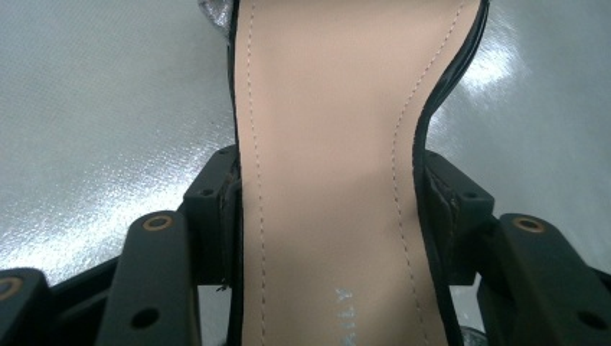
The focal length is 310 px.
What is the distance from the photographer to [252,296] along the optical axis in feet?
0.24

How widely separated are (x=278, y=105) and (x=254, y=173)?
0.02m

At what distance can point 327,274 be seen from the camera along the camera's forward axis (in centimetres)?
7.5

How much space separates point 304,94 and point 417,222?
45 millimetres

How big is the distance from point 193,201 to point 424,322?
0.194 ft

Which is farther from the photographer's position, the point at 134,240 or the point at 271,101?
the point at 271,101

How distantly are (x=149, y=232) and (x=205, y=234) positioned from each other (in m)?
0.01

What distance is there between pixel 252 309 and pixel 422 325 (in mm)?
39

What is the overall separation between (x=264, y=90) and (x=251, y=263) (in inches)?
1.84

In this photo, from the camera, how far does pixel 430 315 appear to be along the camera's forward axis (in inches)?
2.79

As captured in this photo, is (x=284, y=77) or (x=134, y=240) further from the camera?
(x=284, y=77)

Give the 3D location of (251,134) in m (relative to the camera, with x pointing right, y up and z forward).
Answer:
(-0.014, 0.010, 0.085)

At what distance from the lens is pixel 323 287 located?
0.245ft

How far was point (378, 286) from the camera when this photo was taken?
0.240 feet

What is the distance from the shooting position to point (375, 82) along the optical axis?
0.279 feet

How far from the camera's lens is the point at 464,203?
6.8cm

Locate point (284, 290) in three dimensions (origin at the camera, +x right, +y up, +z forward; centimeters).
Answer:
(-0.5, -2.8, 7.5)

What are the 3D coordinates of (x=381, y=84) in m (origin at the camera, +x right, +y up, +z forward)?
(0.021, 0.024, 0.085)

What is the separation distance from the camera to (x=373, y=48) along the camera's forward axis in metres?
0.09

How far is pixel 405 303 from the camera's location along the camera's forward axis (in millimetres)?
72
